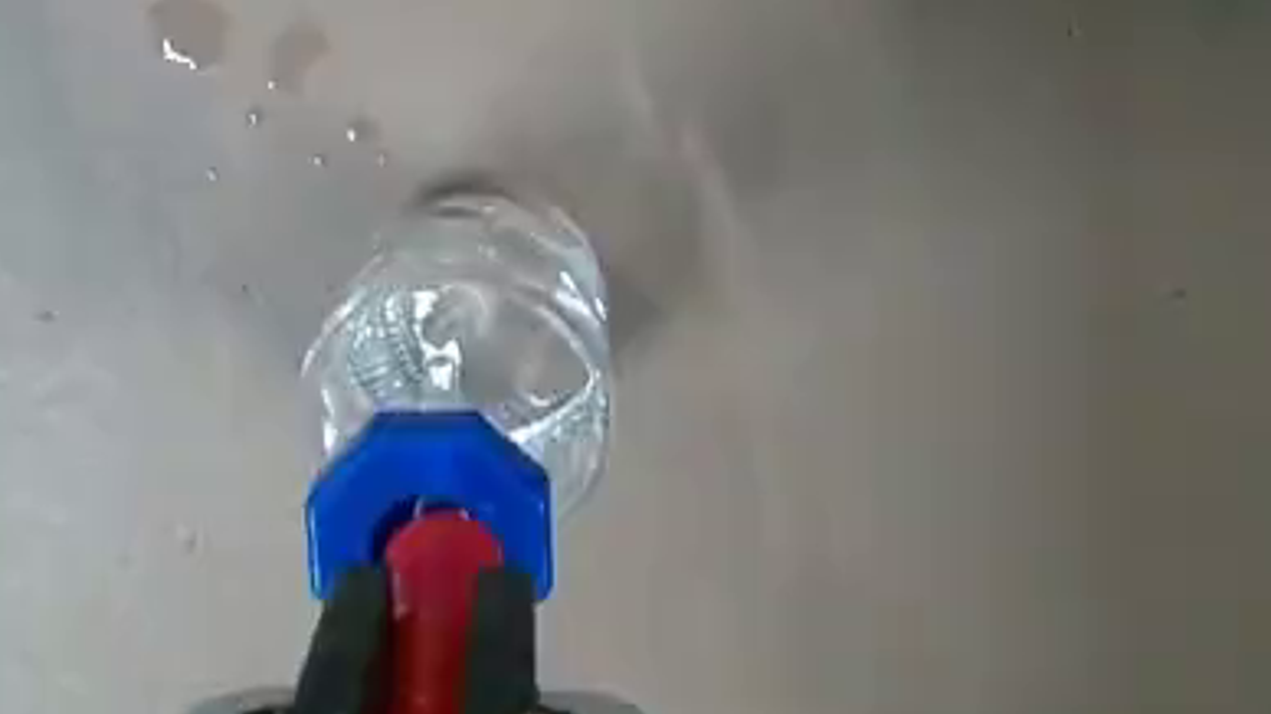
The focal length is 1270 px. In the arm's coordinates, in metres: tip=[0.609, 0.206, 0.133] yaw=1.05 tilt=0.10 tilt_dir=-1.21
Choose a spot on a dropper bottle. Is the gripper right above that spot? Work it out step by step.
Dropper bottle: at (460, 335)
Spot straight below the gripper: (508, 323)
Offset right in the image ≈ -0.003 m
Offset up in the image ≈ 0.019 m
Image right, in the arm's axes = (cos(yaw), sin(yaw)) = (cos(1.05), sin(1.05)) = (0.498, 0.867)
Image up, in the arm's axes = (-sin(yaw), cos(yaw)) = (-0.867, 0.498)
Move = offset right × image right + offset up × image up = -0.003 × (0.498, 0.867) + 0.019 × (-0.867, 0.498) = (-0.018, 0.007) m
Target = tip + move = (0.609, 0.206) + (-0.018, 0.007) = (0.591, 0.213) m
Distance to move = √((-0.018)² + 0.007²) = 0.019 m
Lined up (within 0.02 m)? 0.019 < 0.02, so yes
